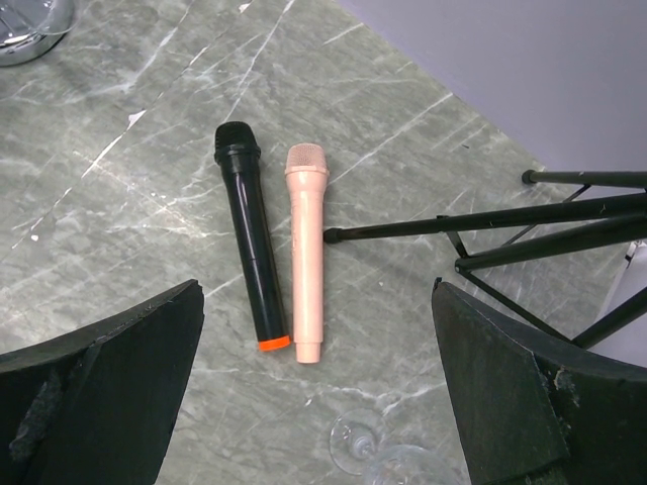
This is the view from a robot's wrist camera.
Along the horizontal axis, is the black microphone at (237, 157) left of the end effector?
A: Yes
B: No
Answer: A
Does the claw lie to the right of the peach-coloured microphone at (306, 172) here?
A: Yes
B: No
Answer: A
